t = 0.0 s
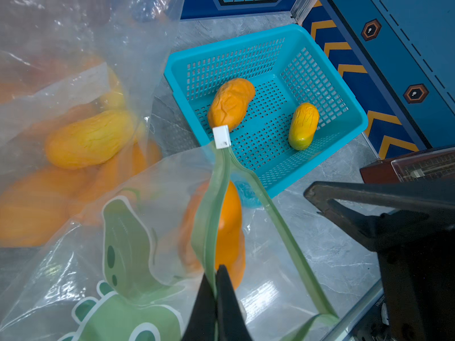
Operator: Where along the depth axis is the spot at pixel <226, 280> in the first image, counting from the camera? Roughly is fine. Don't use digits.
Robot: Eight centimetres.
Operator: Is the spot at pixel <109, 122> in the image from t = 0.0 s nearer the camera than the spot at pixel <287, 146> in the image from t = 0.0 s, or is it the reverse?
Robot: The spot at pixel <109, 122> in the image from t = 0.0 s.
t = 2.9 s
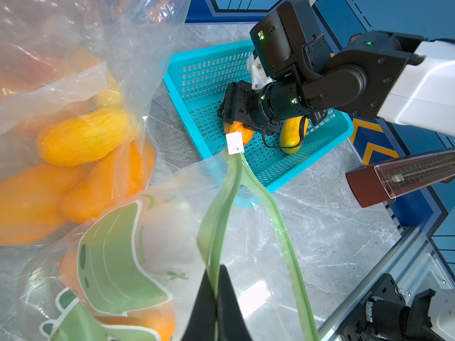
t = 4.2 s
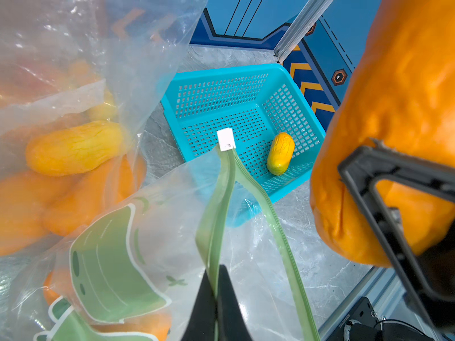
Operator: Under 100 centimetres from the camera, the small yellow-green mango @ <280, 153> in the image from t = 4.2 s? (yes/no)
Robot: Yes.
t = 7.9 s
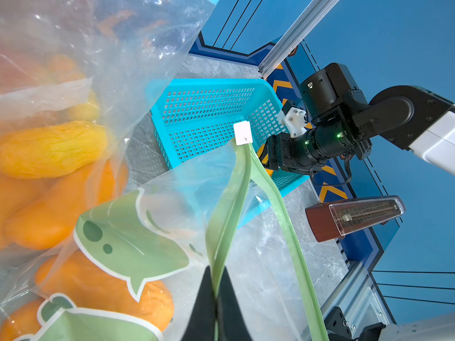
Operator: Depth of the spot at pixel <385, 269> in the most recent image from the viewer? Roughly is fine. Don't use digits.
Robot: Sixty-one centimetres.
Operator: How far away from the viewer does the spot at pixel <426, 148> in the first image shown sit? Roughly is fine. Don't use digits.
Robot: Fifty-three centimetres.
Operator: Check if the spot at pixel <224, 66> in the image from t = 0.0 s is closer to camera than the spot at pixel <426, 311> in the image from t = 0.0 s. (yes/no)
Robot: No.
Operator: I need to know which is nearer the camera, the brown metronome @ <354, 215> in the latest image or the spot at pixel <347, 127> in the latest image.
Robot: The spot at pixel <347, 127> in the latest image.
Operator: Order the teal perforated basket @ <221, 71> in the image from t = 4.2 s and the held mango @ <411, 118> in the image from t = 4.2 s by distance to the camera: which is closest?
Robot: The held mango.
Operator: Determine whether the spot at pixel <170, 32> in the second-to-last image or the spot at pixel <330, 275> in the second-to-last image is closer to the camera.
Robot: The spot at pixel <170, 32> in the second-to-last image.
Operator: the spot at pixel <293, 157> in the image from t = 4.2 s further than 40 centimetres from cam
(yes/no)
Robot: Yes.
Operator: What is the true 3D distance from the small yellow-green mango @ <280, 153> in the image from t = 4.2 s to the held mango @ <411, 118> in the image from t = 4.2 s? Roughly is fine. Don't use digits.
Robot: Thirty-eight centimetres.
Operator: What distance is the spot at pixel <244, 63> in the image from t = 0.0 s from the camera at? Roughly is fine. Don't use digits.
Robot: Forty-one centimetres.
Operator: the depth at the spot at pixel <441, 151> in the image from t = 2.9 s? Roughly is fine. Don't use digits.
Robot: Forty centimetres.
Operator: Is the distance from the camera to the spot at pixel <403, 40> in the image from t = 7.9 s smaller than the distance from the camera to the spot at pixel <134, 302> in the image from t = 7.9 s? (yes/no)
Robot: No.
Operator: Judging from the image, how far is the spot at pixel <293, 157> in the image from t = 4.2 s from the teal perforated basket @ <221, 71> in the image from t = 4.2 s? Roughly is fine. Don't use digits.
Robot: Twenty-eight centimetres.
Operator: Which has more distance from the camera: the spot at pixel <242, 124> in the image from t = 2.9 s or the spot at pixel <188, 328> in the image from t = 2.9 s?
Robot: The spot at pixel <242, 124> in the image from t = 2.9 s.
